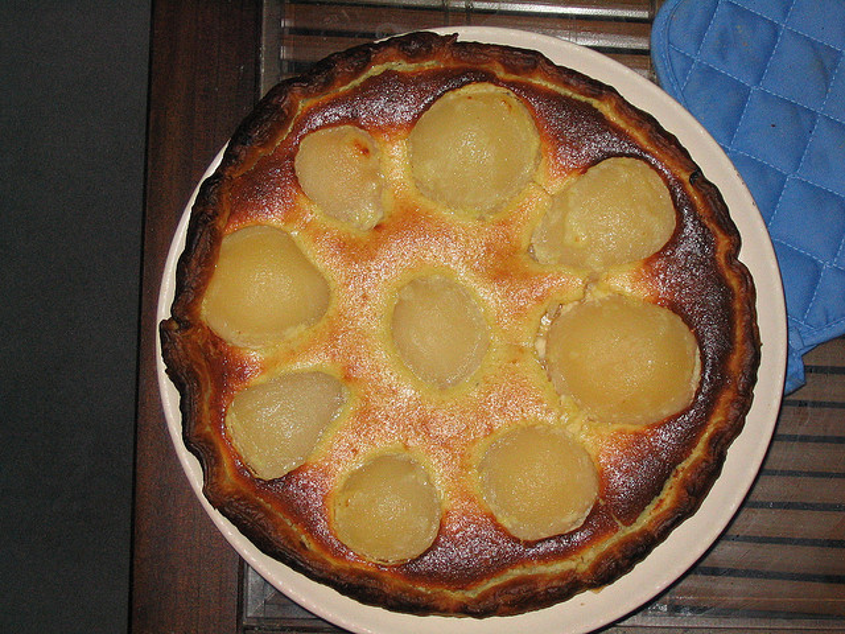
the pear tart at (457, 329), width
Roughly is fine.
Answer:
26 centimetres
